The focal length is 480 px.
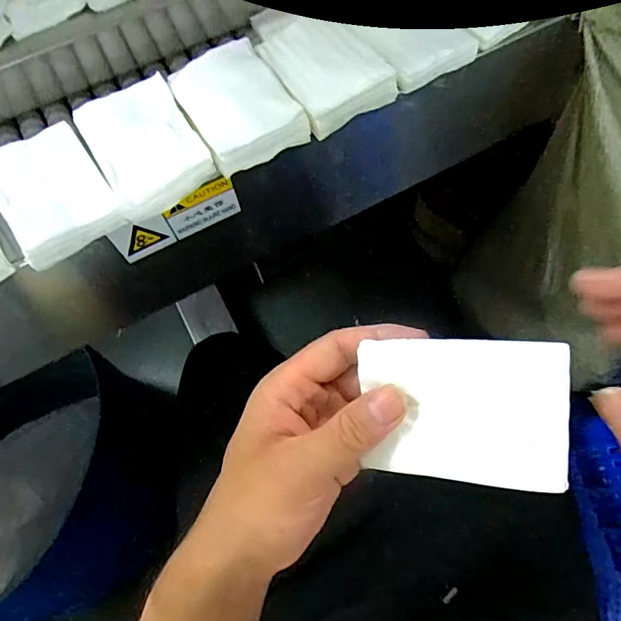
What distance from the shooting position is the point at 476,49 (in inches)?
15.13

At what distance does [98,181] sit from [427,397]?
0.899ft

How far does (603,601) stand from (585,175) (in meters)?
0.67

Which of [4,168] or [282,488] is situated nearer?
[282,488]

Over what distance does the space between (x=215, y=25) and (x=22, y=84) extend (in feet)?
0.68

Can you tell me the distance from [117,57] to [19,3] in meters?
0.11

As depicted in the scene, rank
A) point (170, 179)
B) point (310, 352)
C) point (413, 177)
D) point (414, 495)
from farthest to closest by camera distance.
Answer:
point (413, 177), point (414, 495), point (170, 179), point (310, 352)

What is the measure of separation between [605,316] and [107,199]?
332mm

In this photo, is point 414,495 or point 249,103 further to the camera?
point 414,495

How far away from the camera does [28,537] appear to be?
708mm

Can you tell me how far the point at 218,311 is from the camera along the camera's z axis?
1179mm

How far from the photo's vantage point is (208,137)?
0.35m

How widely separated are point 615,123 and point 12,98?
0.58 m

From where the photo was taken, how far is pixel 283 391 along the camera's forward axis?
26.0 cm

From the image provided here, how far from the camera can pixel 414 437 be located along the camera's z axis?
0.25 m

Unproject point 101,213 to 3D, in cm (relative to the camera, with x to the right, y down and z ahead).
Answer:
(-14.4, -6.7, 33.4)

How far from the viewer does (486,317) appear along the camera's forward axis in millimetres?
779

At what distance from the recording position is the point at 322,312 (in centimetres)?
121.0

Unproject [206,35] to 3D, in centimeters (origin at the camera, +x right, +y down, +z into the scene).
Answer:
(-11.2, -29.6, 52.0)

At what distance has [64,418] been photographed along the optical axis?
0.84 m

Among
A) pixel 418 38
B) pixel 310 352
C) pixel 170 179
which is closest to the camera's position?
pixel 310 352

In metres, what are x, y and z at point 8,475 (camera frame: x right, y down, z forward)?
(-0.435, 0.237, 0.698)
